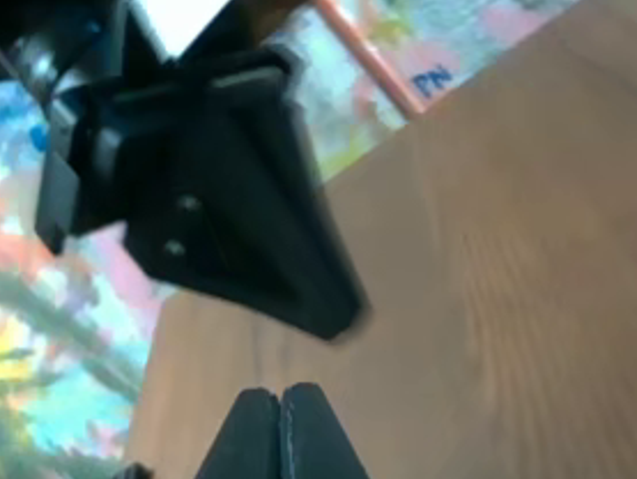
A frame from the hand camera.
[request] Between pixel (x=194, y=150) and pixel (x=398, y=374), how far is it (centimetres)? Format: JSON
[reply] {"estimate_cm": 46.6}
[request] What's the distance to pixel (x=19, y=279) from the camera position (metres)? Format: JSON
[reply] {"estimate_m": 1.446}
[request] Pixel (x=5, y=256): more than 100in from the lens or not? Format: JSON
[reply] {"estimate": false}
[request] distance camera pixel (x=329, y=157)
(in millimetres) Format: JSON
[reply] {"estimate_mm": 1321}
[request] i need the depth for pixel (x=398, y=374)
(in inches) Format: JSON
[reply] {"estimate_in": 26.0}
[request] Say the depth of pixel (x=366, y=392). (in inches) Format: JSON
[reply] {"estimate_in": 26.5}
